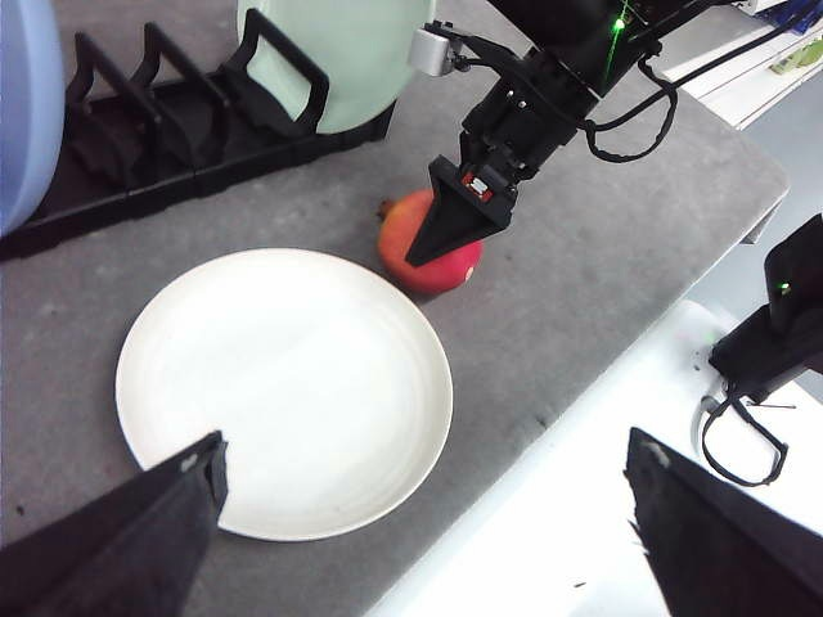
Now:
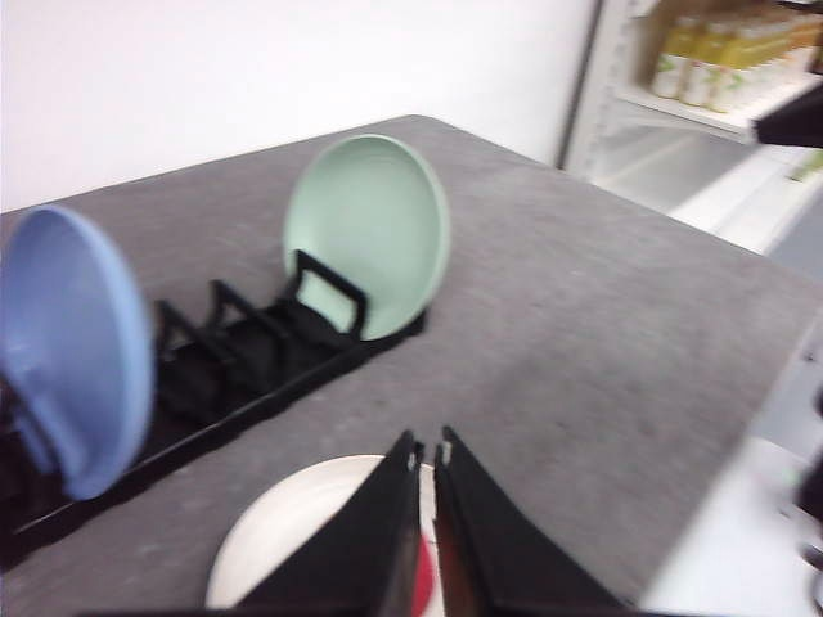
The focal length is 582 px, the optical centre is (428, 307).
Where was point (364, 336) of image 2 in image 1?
[317, 128]
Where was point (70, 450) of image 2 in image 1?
out of view
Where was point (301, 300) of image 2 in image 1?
[251, 73]
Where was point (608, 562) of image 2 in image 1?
[527, 386]
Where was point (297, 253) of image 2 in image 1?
[252, 13]
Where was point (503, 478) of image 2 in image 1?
[441, 298]
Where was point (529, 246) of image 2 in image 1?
hidden
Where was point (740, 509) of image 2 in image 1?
[657, 359]
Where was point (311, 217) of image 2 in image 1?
out of view
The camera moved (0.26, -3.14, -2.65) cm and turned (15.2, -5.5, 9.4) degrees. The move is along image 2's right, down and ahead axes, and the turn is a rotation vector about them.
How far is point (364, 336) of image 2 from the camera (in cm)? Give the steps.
Same point in image 1: (317, 128)
Lens distortion: small
Corrected for the turn = (317, 128) rotated by (-15.2, 5.5, -9.4) degrees = (364, 303)
Parallax in y = 303 − 336 = -33 px
Pixels from centre = 303 − 307 = -4 px
Depth = (focal length × move down − pixels from centre × move ahead) ÷ parallax = (582 × (-3.14) − (-4) × (-2.65)) ÷ (-33) = (-1827.48 − 10.6) ÷ (-33) = -1838.08 ÷ (-33) = 55.7 cm
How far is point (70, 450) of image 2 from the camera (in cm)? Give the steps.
Same point in image 1: out of view, so can't triangulate
Depth by eye ≈ 43.1 cm
